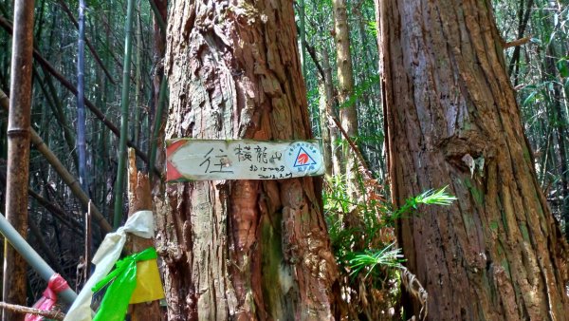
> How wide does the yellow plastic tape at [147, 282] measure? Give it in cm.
Looks like 5.4 cm.
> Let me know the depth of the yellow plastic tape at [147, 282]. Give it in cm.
179.4 cm.
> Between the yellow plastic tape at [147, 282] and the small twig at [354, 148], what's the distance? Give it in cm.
83.3 cm
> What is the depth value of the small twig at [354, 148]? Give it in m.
The camera is 2.395 m from the small twig at [354, 148].
